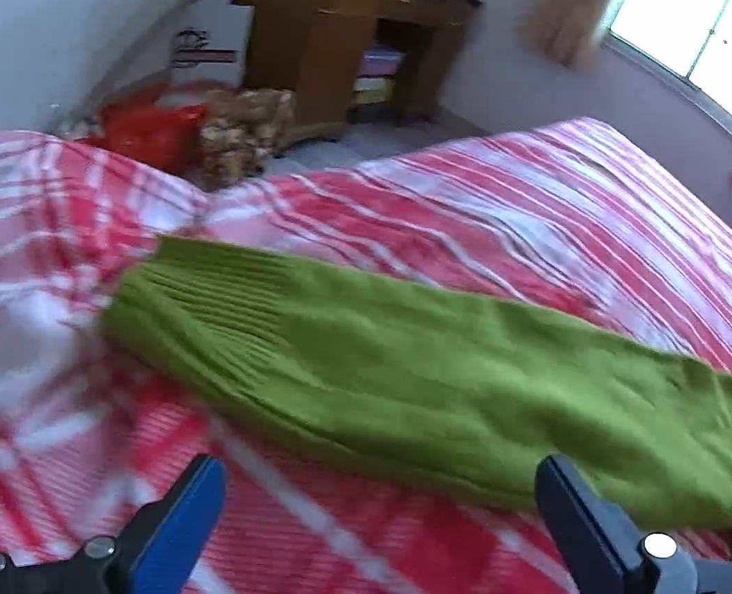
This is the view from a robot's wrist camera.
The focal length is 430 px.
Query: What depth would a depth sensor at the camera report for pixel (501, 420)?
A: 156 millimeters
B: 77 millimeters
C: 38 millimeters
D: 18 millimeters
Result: A
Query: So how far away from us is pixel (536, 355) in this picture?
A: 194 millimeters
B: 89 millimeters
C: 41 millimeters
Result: A
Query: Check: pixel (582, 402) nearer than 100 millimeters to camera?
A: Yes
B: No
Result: B
